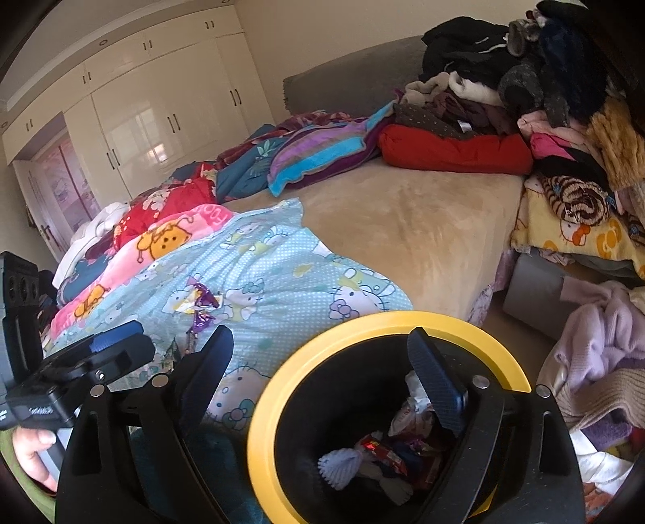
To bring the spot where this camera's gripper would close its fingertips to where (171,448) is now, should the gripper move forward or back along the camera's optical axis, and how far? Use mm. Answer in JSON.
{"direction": "back", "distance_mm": 84}

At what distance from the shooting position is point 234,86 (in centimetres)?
227.0

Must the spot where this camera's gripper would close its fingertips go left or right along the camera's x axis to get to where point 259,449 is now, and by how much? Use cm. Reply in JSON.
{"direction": "left", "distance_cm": 5.7}

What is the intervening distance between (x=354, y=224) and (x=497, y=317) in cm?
59.1

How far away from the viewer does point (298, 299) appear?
360 mm

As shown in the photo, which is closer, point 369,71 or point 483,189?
point 483,189

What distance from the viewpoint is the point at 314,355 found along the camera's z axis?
255 mm

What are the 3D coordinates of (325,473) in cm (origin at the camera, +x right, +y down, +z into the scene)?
(0.7, 28.3, 24.7)

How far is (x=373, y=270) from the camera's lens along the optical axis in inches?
15.25

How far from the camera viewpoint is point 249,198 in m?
0.923

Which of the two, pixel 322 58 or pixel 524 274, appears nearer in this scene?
pixel 524 274

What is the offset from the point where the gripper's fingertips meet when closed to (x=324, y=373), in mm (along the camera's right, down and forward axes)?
(4, 87, 133)

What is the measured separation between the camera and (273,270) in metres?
0.439

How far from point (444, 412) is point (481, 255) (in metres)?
0.511

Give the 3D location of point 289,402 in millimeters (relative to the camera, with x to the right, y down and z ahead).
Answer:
(-33, 144, 228)

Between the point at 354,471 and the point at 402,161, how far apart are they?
787 mm

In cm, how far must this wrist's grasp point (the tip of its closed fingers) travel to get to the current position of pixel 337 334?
14.3

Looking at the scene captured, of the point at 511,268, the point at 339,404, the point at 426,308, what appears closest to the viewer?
the point at 339,404

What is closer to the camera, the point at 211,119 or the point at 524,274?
the point at 524,274

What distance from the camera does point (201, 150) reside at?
2.397 metres

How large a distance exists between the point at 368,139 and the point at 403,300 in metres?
0.656

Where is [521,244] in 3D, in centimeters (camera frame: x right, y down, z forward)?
(56.6, -5.9, 52.4)

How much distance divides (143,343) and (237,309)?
28.2 centimetres

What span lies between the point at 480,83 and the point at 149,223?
50.00 inches

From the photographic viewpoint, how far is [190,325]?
1.267 feet

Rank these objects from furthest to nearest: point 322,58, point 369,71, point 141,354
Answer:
1. point 322,58
2. point 369,71
3. point 141,354

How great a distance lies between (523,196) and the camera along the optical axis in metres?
0.524
